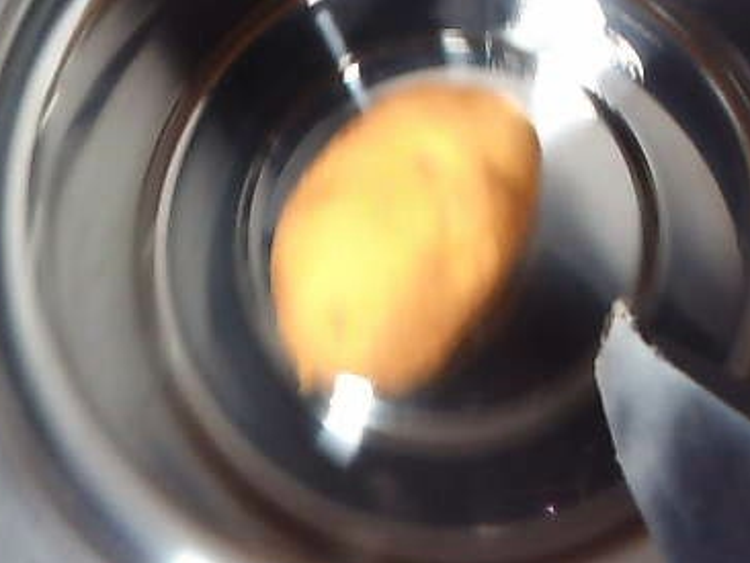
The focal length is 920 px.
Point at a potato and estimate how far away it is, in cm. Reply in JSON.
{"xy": [404, 234], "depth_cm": 23.4}
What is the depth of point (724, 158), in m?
0.255
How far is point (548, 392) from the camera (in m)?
0.280
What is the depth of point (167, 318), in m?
0.280
